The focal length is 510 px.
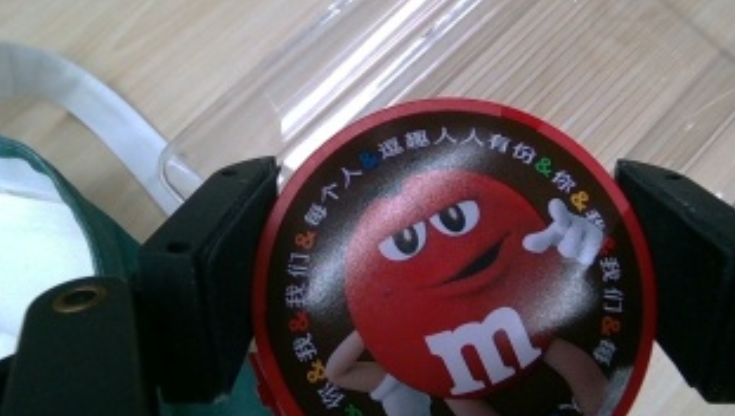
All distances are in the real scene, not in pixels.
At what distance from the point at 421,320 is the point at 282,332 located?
0.065ft

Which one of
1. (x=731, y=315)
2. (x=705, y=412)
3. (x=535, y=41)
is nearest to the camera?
(x=731, y=315)

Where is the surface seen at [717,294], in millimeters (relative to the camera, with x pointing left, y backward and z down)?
(-48, -67, 12)

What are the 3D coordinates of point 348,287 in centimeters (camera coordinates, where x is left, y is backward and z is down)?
(0.2, -7.3, 1.1)

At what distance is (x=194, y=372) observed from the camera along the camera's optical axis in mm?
73

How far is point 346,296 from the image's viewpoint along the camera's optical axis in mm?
73

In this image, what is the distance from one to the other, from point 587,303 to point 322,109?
214 millimetres

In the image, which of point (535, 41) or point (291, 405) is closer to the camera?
point (291, 405)

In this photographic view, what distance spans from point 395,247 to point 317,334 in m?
0.016

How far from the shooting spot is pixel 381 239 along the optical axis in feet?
0.239

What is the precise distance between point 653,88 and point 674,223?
0.221 m

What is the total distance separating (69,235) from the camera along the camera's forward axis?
0.218 metres

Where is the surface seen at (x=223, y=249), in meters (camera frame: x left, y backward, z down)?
(0.020, -0.074, 0.006)

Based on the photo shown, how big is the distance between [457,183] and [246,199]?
0.115 feet

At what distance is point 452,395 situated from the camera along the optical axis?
6.9 centimetres

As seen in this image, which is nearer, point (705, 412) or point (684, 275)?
point (684, 275)

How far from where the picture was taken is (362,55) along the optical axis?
0.891 feet

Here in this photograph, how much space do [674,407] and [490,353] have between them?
8.63 inches

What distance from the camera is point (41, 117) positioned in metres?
0.274

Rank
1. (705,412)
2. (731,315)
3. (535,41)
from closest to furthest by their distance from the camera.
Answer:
(731,315) → (705,412) → (535,41)

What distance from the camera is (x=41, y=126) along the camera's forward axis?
0.897 feet

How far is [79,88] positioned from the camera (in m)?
0.266
